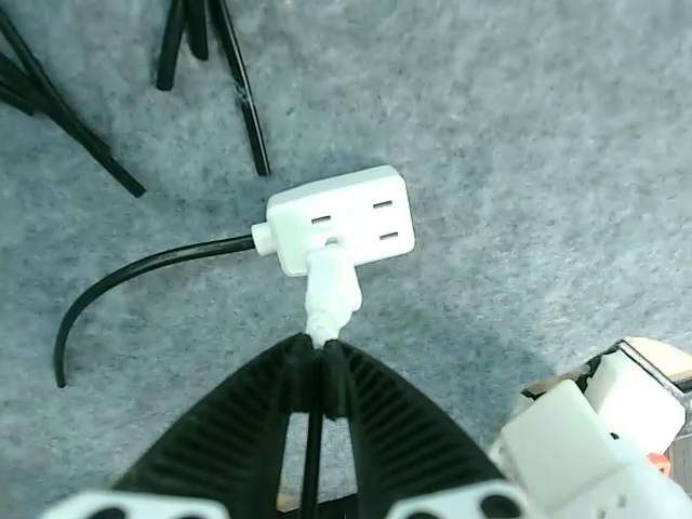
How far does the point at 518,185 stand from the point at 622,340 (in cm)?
10.4

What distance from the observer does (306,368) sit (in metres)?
0.12

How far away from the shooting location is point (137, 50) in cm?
15.0

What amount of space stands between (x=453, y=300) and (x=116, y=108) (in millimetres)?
147

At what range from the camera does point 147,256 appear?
18.5cm

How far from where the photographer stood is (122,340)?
0.20m

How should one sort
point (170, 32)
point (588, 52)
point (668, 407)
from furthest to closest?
point (668, 407) > point (588, 52) > point (170, 32)

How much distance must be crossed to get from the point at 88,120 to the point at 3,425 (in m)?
0.15

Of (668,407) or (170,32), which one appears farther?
(668,407)

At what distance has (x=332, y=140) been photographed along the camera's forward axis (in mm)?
171

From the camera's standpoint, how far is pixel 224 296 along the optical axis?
198 mm

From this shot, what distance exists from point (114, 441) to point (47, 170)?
0.13 meters

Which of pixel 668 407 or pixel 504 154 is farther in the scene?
pixel 668 407

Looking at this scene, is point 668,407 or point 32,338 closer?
point 32,338

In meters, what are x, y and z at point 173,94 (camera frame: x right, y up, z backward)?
(-0.059, 0.054, -0.158)

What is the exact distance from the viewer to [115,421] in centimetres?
22.5

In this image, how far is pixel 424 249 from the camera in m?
0.20

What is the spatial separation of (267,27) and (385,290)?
4.25 inches

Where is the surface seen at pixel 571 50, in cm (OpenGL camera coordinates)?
(7.2, 7.1, -16.5)

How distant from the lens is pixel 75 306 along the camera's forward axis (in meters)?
0.19

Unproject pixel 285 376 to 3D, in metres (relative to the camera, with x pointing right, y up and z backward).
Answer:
(-0.016, -0.026, -0.109)

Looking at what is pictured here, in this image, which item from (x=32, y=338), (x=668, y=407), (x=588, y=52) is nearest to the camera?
(x=588, y=52)
